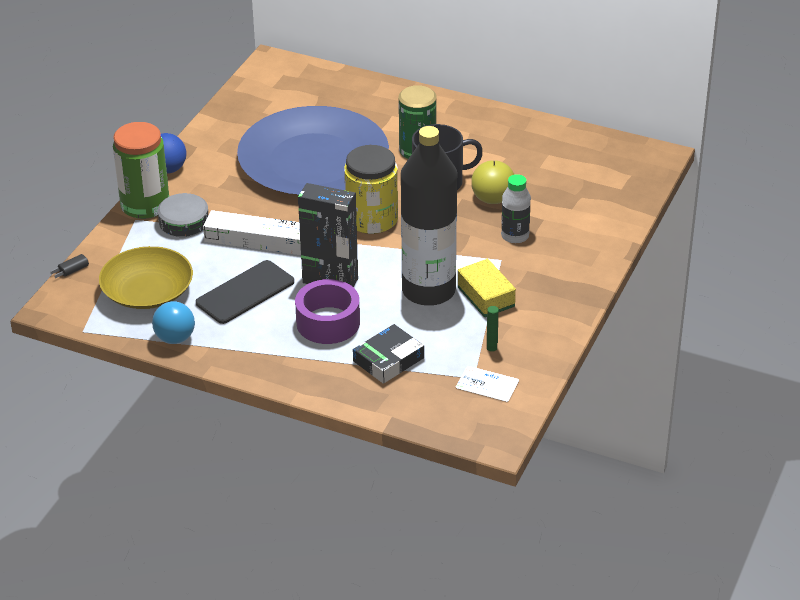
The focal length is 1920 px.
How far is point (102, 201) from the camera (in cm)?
465.9
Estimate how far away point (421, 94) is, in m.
3.337
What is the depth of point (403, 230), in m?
3.027
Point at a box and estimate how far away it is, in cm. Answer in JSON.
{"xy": [388, 353], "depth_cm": 296.5}
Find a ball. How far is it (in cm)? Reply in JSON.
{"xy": [173, 322], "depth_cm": 298.2}
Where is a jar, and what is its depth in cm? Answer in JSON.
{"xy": [373, 187], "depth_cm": 316.7}
